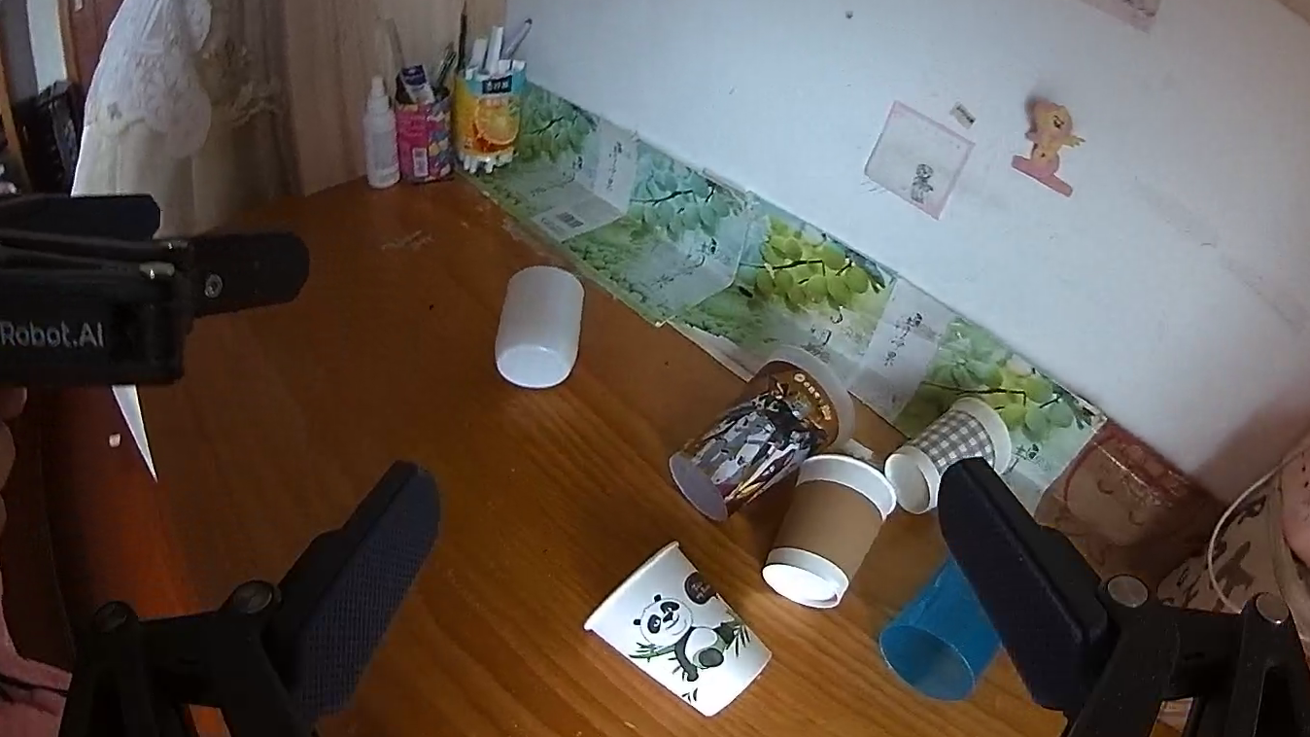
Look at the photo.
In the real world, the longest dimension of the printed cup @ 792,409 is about 13 cm.
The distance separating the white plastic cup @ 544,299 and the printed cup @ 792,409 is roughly 20 cm.
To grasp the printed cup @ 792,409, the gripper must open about 6 cm.
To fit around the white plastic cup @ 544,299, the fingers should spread 6 cm.
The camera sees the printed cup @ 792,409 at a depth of 38 cm.
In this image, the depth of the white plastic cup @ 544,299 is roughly 45 cm.
